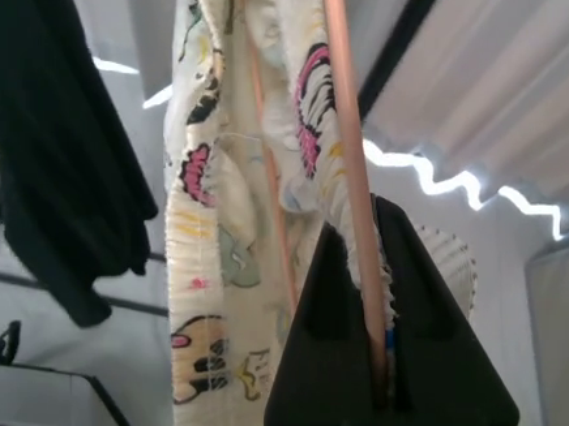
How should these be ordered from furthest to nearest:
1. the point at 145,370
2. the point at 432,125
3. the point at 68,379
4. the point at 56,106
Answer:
the point at 432,125 > the point at 145,370 > the point at 68,379 > the point at 56,106

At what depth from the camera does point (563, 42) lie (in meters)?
0.951

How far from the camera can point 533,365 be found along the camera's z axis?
1.304 meters

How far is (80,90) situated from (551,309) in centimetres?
145.8

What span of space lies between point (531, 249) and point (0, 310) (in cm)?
168.0

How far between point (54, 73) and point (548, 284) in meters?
1.501

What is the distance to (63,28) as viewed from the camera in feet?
1.595

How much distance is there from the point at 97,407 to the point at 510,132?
1344 millimetres

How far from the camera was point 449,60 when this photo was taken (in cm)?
108.3

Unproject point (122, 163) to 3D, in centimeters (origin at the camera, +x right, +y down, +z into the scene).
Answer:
(-24.3, -7.5, 66.4)

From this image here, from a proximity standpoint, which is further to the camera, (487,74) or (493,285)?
(493,285)

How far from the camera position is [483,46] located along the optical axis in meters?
1.017

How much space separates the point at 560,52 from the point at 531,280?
0.807 metres

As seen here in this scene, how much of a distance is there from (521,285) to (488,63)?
0.815m

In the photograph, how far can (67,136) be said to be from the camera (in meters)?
0.556

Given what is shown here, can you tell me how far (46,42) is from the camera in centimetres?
47.4

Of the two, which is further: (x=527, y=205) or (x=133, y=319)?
(x=527, y=205)

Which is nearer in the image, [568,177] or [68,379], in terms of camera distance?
[68,379]

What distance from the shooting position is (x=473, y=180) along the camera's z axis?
5.013 feet

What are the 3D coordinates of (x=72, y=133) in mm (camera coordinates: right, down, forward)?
(-265, -100, 559)

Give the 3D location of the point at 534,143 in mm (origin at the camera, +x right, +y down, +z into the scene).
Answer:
(834, -232, 1321)

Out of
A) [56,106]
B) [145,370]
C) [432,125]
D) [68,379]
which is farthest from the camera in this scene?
[432,125]

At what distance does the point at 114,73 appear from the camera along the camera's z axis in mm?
1423
